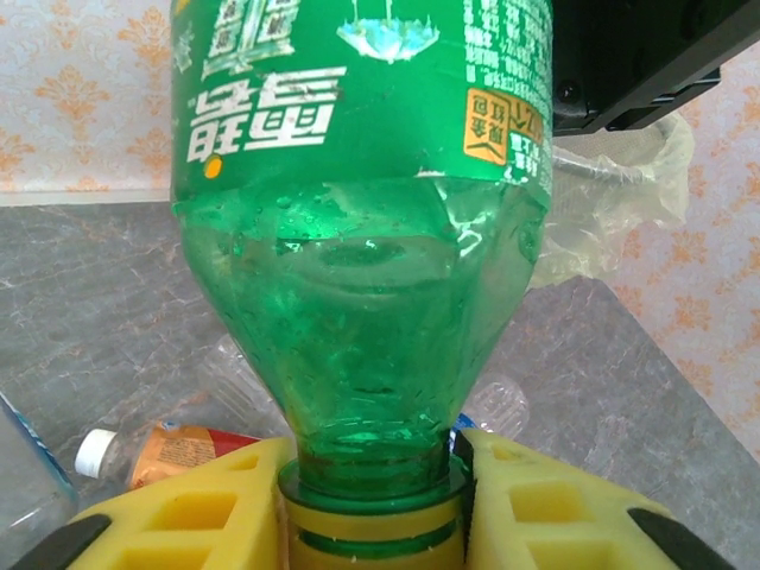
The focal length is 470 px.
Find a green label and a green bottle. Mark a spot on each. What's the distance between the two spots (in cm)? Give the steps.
Green label: pixel (299, 92), depth: about 6.0 cm
Green bottle: pixel (362, 184), depth: about 6.0 cm
Offset across the image: about 1.4 cm
Depth offset = 6.0 - 6.0 = 0.0 cm
Total distance = sqrt(offset across the image^2 + depth offset^2) = sqrt(1.4^2 + 0.0^2) = 1.4 cm
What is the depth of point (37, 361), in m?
0.373
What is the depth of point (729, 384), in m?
0.633
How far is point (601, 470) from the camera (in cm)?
47.7
